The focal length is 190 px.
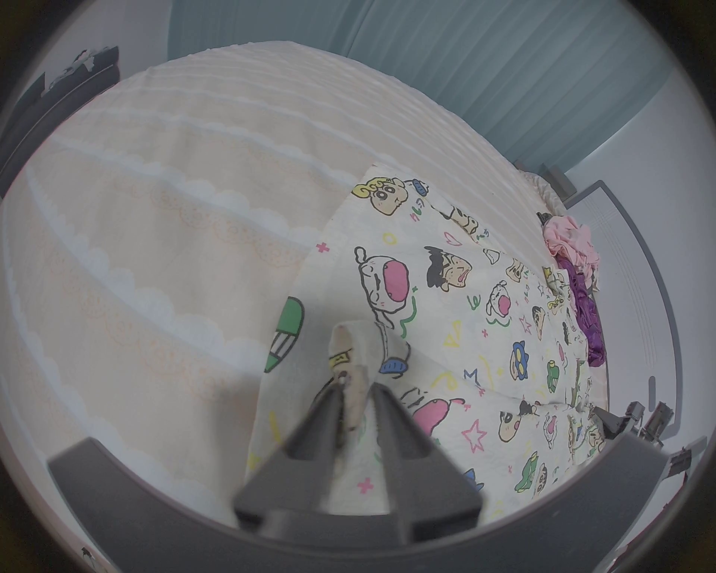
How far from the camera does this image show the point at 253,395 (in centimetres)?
7.6

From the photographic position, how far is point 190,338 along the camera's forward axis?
2.88 inches

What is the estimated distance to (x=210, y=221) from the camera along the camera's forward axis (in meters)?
0.10

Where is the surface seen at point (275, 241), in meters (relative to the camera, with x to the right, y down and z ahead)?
(-0.049, -0.026, 0.109)

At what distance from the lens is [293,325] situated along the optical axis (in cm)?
9.3

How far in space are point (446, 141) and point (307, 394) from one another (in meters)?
0.51

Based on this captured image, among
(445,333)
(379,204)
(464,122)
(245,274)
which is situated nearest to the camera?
(245,274)

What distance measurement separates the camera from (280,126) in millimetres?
154

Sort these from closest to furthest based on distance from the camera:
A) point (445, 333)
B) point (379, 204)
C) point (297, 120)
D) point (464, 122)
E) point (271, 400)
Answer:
point (271, 400) → point (445, 333) → point (379, 204) → point (297, 120) → point (464, 122)

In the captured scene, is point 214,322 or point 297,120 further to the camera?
point 297,120

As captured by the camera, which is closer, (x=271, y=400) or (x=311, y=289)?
(x=271, y=400)

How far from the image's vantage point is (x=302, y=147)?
0.15 meters

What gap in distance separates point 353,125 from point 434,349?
10.59 inches

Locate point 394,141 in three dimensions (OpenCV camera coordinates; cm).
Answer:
(5.2, -20.1, 22.8)

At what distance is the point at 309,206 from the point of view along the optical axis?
0.419 ft

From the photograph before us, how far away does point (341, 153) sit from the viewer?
16.8 centimetres

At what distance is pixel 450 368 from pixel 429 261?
0.08m

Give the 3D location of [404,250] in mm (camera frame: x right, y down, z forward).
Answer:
(35, -27, 139)

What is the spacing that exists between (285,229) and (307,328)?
6.3 centimetres

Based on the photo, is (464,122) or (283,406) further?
(464,122)

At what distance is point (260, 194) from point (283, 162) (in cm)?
4.3

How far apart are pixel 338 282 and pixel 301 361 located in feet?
0.15

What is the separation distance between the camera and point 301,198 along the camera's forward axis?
0.421ft
